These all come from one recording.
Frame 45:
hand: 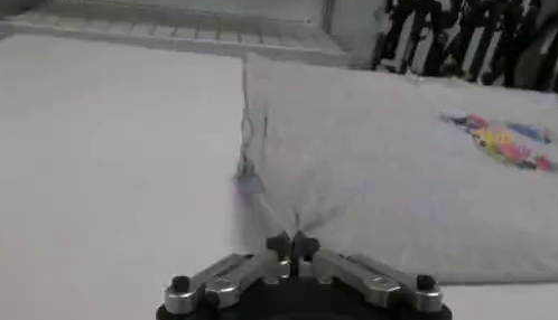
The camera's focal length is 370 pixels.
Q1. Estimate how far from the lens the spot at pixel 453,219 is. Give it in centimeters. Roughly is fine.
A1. 30 cm

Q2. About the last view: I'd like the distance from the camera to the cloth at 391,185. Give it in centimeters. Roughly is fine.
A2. 33 cm

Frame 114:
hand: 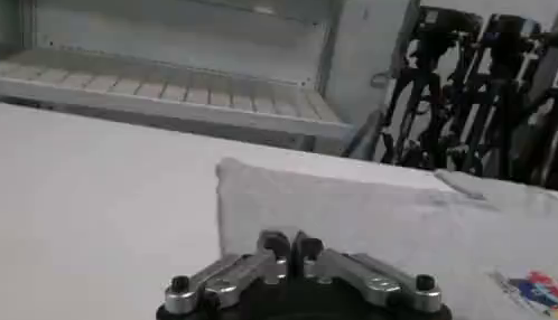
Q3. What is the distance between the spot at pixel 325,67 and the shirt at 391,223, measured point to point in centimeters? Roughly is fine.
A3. 88 cm

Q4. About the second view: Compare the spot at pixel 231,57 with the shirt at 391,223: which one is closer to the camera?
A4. The shirt at 391,223

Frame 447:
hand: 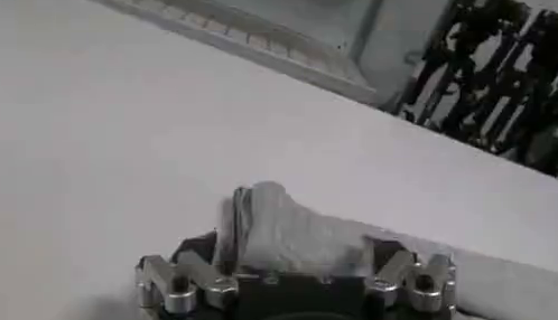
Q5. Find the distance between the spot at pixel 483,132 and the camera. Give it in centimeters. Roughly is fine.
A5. 121 cm

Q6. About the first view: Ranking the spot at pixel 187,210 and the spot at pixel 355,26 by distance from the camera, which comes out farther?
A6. The spot at pixel 355,26

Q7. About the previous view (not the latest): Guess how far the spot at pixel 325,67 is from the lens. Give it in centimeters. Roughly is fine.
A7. 122 cm

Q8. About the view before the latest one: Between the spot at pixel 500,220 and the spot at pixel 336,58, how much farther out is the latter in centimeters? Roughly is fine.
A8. 65 cm

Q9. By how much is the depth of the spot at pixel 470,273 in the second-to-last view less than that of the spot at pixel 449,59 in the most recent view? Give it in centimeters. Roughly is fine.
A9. 74 cm

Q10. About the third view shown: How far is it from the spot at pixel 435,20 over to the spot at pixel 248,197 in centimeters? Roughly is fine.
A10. 74 cm

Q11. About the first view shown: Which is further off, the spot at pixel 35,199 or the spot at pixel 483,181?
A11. The spot at pixel 483,181

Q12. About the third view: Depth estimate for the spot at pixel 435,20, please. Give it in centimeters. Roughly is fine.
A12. 82 cm

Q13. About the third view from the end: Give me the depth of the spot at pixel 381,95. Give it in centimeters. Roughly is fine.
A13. 54 cm

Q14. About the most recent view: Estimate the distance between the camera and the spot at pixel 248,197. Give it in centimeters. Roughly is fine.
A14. 27 cm

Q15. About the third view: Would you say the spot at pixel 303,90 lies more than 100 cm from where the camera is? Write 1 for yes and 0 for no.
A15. 0

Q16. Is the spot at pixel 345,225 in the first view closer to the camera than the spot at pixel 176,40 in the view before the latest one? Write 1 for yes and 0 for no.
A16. 1

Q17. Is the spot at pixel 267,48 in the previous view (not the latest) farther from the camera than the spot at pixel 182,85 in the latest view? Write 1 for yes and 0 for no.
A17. 1

